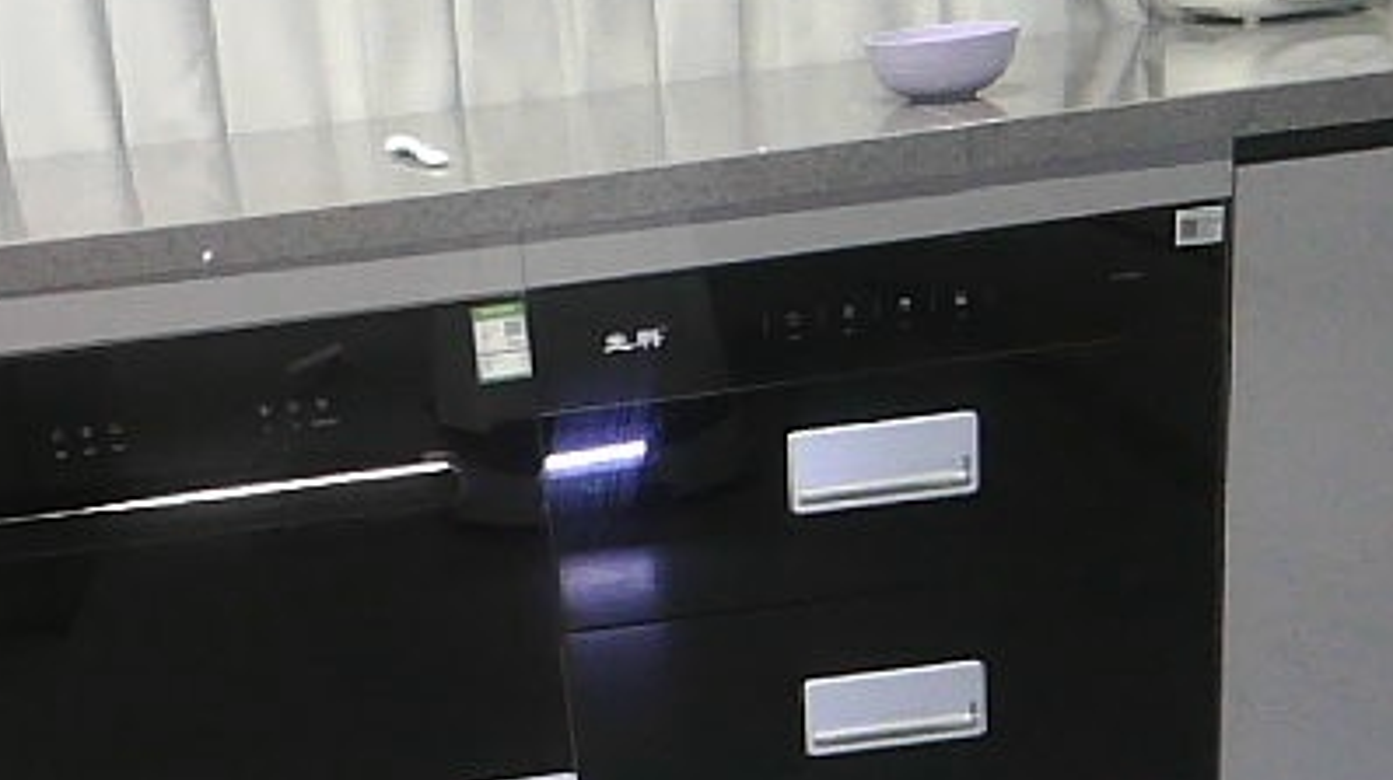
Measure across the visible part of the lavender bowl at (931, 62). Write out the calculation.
Actual size ≈ 11.7 cm
Edge pixels: (873, 62), (1013, 62)
Size in the image = 1013 - 873 = 140 px
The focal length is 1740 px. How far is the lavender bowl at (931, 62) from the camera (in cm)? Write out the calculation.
Depth = focal length · actual size / size in the image = 1740 · 11.7 / 140 = 145.4 cm
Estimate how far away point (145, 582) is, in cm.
149.6
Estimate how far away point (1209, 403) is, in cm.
149.9
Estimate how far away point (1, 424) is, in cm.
145.1
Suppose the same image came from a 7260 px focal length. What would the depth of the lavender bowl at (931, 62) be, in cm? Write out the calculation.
Depth = focal length · actual size / size in the image = 7260 · 11.7 / 140 = 606.7 cm
